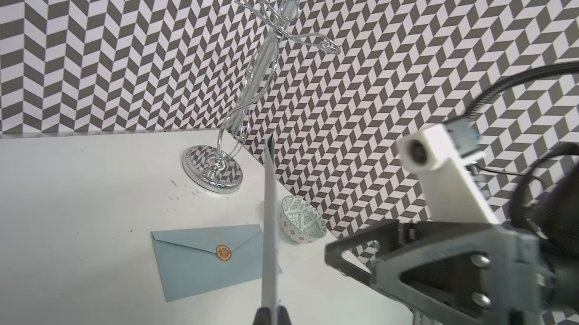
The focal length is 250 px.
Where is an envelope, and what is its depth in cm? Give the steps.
Location: (194, 272)
Edges: (206, 228), (216, 288)
Span in pixels = sqrt((216 - 206)^2 + (288 - 228)^2) = 61 px
True span: about 10.3 cm
Distance = focal length * true span / span in pixels = 250 * 10.3 / 61 = 42.2 cm
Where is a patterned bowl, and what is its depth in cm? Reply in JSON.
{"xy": [302, 224], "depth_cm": 55.4}
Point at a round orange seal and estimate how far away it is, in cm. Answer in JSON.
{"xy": [224, 252], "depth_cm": 43.9}
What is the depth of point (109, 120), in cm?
51.0
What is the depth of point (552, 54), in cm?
45.4
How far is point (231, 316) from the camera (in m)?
0.365
